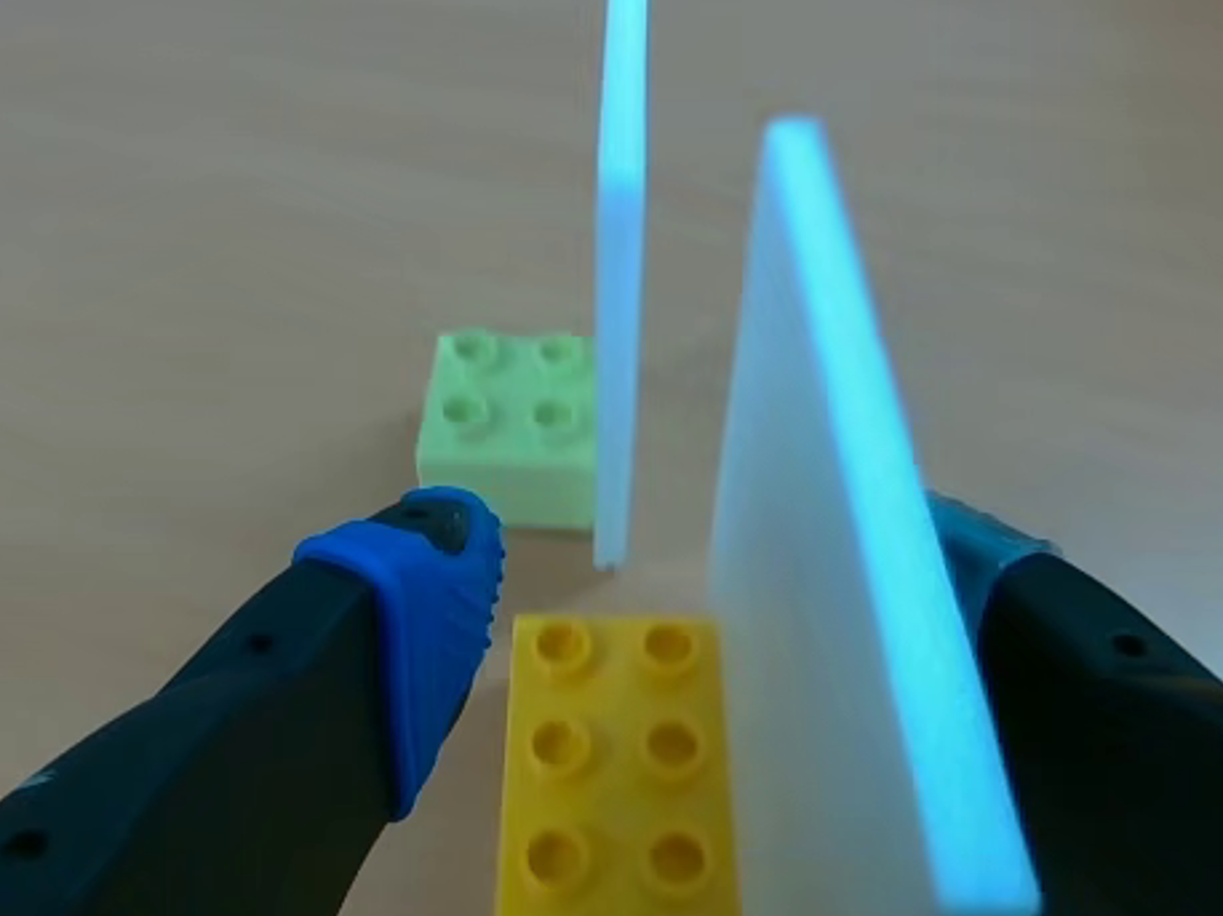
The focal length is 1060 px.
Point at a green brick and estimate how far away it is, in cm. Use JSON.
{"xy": [508, 409], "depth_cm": 18.7}
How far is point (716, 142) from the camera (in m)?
0.28
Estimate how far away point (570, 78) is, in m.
0.30
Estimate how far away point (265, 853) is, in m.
0.10
